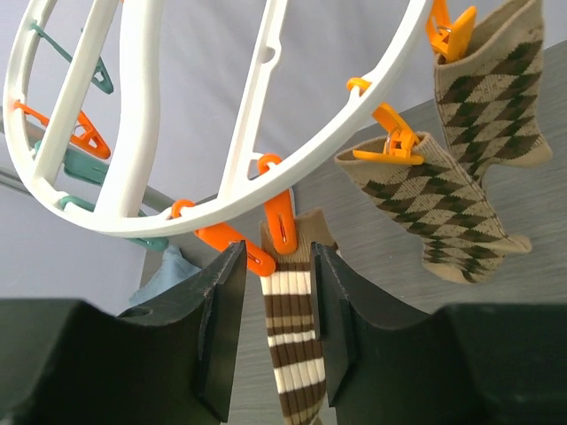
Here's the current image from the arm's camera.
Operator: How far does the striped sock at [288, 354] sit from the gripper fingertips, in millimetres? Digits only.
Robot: 93
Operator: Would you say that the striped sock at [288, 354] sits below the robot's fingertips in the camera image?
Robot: yes
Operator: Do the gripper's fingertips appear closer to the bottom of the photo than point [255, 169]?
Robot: yes
